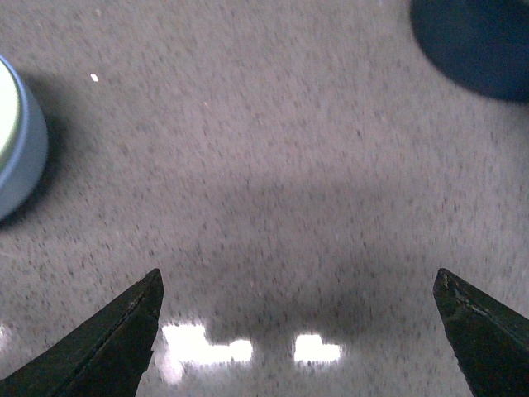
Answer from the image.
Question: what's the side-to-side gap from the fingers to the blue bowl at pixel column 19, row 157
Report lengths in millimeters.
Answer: 149 mm left

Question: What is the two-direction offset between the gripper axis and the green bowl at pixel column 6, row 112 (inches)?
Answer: 6.0 in left, 0.9 in up

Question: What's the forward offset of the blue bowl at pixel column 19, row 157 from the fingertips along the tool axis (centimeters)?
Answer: Roughly 9.8 cm

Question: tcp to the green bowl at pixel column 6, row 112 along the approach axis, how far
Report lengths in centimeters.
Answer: Roughly 10.8 cm

